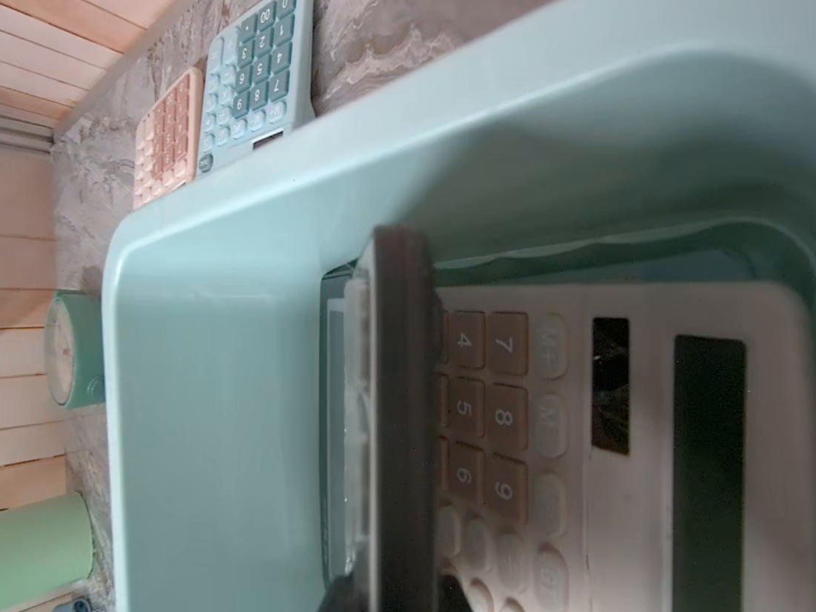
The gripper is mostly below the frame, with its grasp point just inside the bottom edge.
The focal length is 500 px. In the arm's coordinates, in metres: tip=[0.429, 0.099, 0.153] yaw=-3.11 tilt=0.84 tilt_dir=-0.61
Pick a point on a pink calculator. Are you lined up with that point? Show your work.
Pink calculator: at (603, 455)
Where the gripper would land if lowered straight down: (557, 501)
Error right in the image ≈ 0.013 m
Error up in the image ≈ 0.016 m
Image right, in the arm's axes = (cos(yaw), sin(yaw)) = (cos(-3.11), sin(-3.11)) = (-1.000, -0.032)
Image up, in the arm's axes = (-sin(yaw), cos(yaw)) = (0.032, -1.000)
Move = error right × image right + error up × image up = 0.013 × (-1.000, -0.032) + 0.016 × (0.032, -1.000) = (-0.012, -0.016) m
New position = tip + move = (0.429, 0.099) + (-0.012, -0.016) = (0.417, 0.083) m
Distance to move = √((-0.012)² + (-0.016)²) = 0.02000 m
Lined up (within 0.02 m)? 0.02000 ≥ 0.02, so no
